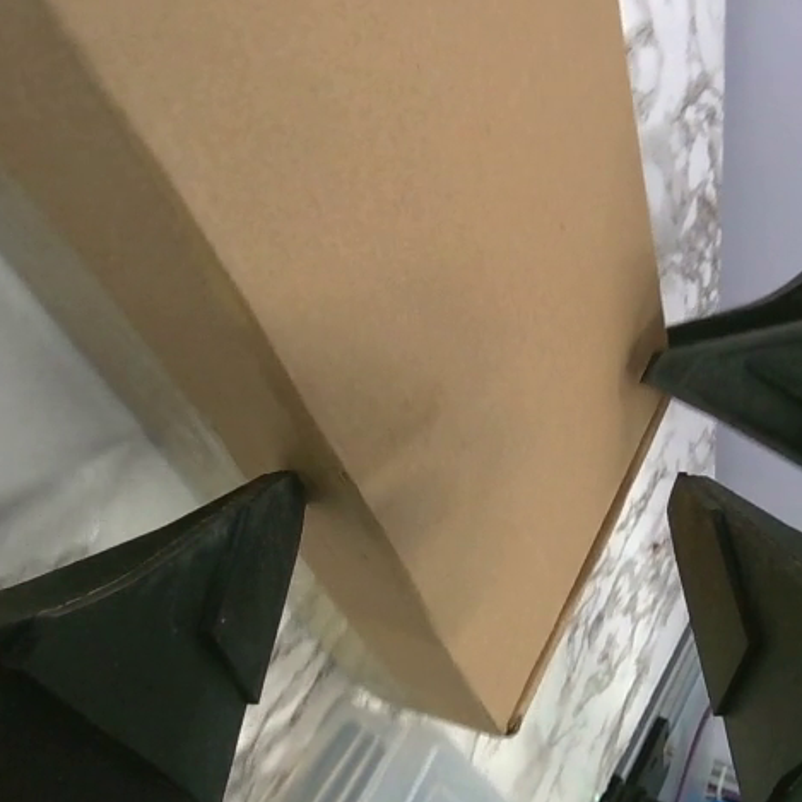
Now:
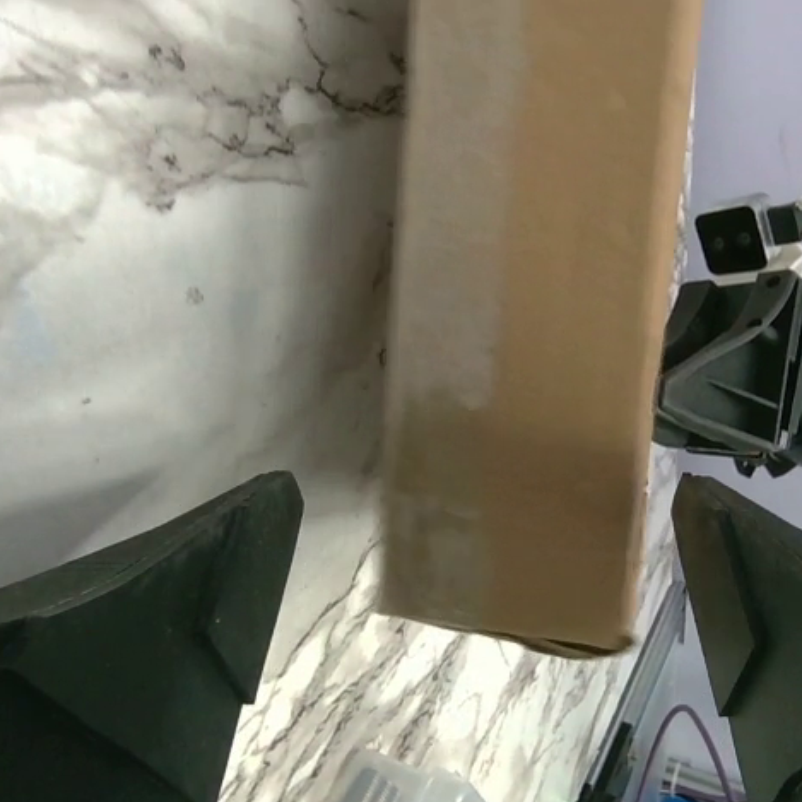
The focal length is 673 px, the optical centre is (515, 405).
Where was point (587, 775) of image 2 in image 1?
[616, 766]
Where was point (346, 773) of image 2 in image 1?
[331, 725]
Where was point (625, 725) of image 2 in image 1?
[660, 720]
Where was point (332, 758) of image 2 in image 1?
[315, 707]
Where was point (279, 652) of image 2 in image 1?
hidden
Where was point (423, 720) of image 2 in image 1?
hidden
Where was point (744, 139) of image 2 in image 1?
[779, 112]
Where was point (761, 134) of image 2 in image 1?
[796, 106]
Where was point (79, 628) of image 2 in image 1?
on the gripper
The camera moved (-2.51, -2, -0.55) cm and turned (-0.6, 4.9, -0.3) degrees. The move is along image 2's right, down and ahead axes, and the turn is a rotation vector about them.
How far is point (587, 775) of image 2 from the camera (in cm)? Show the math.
Match in image 1: (616, 766)
Lens distortion: small
Without the rotation = (616, 766) rotated by (0.6, -4.9, 0.3) degrees = (556, 754)
Parallax in x = 556 - 587 = -31 px
Pixels from centre = 556 - 515 = 41 px
Depth = (focal length * move right - pixels from centre * move ahead) / parallax = (673 * (-2.51) - 41 * (-0.55)) / (-31) = (-1689.23 - (-22.55)) / (-31) = -1666.68 / (-31) = 53.8 cm
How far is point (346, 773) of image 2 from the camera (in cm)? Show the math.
Match in image 1: (331, 725)
Lens distortion: small
Without the rotation = (331, 725) rotated by (0.6, -4.9, 0.3) degrees = (267, 724)
Parallax in x = 267 - 346 = -79 px
Pixels from centre = 267 - 515 = -248 px
Depth = (focal length * move right - pixels from centre * move ahead) / parallax = (673 * (-2.51) - (-248) * (-0.55)) / (-79) = (-1689.23 - 136.4) / (-79) = -1825.63 / (-79) = 23.1 cm
